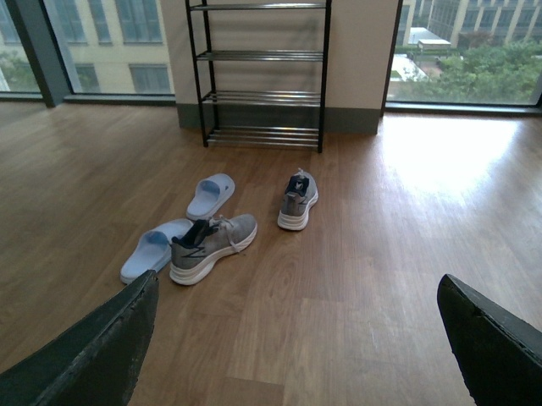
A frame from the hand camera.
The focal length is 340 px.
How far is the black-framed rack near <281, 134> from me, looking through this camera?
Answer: It's roughly 161.3 centimeters from the lens.
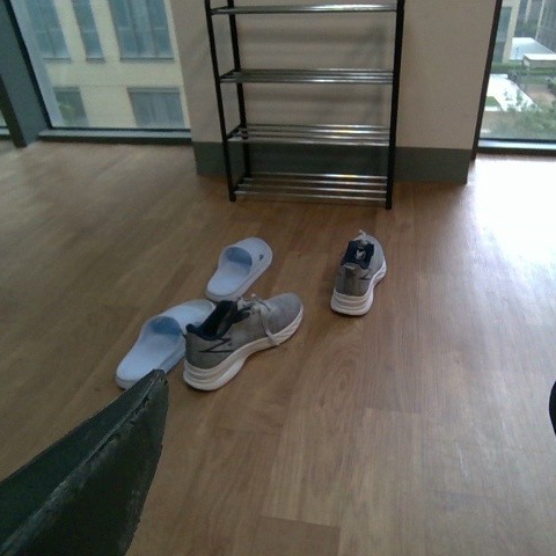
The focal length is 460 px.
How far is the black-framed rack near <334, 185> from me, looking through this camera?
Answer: It's roughly 161.9 centimeters from the lens.
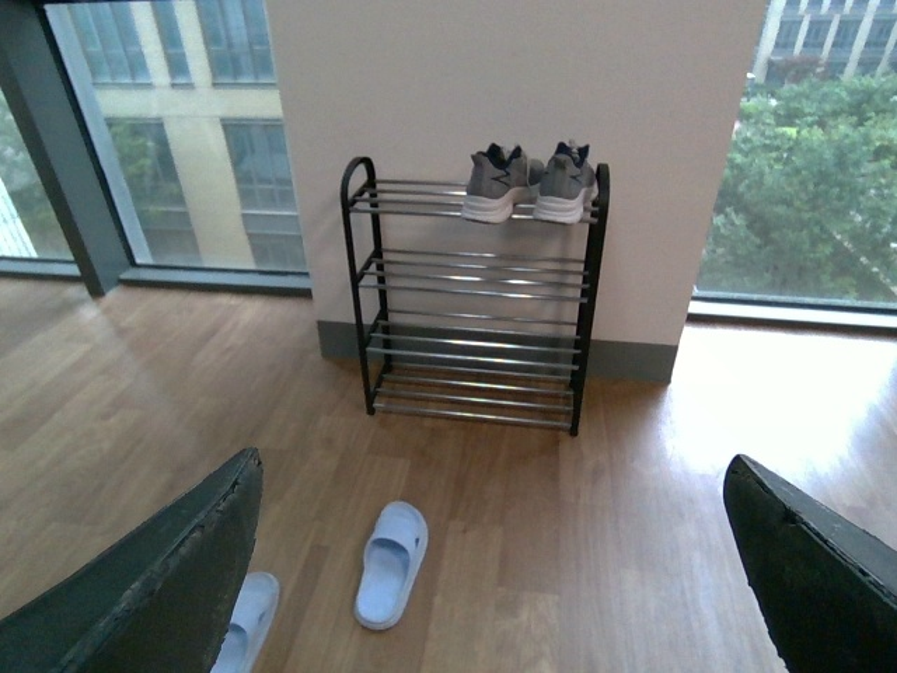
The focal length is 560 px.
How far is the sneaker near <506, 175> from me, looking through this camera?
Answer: It's roughly 92.4 centimeters from the lens.
